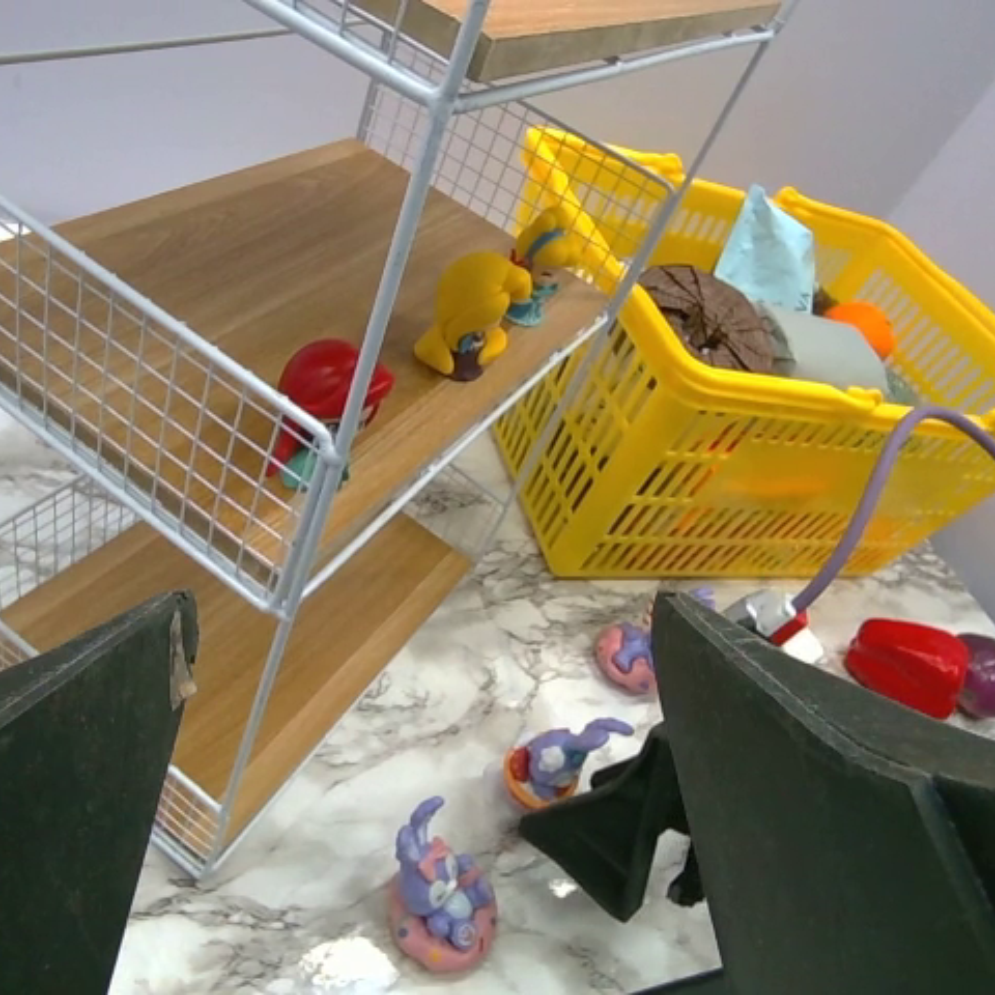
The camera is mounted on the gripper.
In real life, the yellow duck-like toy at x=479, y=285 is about 5.6cm long.
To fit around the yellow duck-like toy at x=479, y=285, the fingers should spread 3.2cm.
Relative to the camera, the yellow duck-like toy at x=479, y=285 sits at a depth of 33.1cm.
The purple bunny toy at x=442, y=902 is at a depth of 42.0cm.
